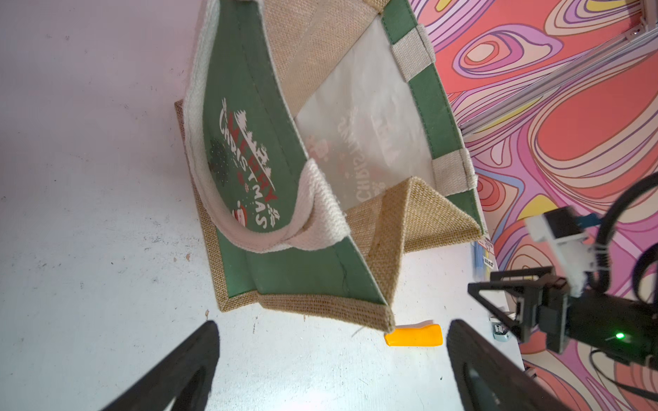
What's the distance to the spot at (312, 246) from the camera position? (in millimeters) around 114 millimeters
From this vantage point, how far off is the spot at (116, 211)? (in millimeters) around 245 millimeters
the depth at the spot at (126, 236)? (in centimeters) around 24.5 centimeters
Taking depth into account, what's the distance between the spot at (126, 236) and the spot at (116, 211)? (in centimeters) around 2.6 centimeters
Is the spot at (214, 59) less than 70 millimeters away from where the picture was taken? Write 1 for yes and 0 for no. 0
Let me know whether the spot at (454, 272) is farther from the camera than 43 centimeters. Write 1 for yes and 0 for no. 1
